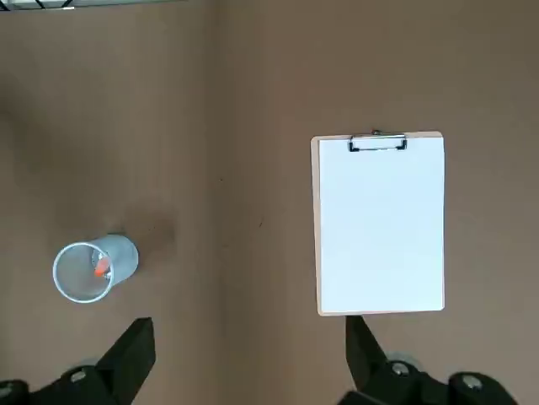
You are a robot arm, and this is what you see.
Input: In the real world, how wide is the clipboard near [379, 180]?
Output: That'd be about 22.4 cm.
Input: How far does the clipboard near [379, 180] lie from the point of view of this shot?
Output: Approximately 55.9 cm.
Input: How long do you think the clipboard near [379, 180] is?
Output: Maybe 31.6 cm.
